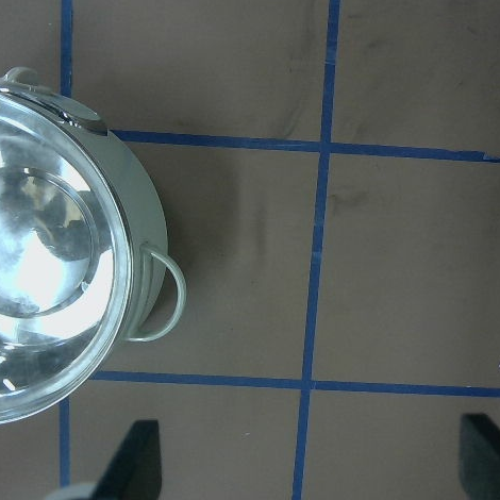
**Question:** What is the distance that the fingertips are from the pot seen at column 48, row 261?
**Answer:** around 32.8 cm

